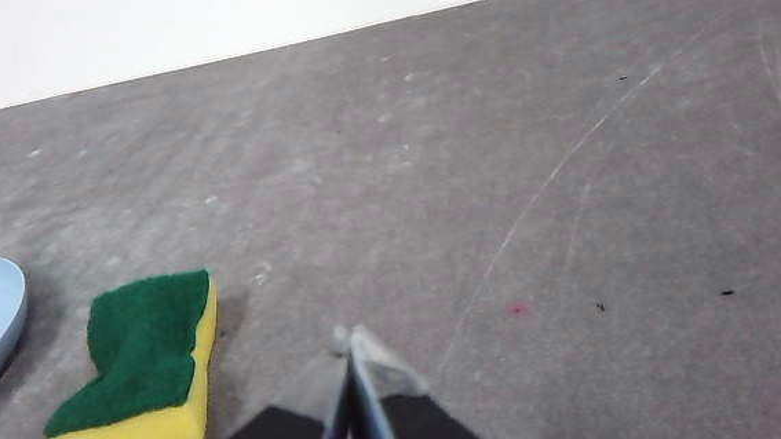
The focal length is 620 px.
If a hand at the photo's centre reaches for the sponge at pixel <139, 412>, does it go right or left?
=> Left
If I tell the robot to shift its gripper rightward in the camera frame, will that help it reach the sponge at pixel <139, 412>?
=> No
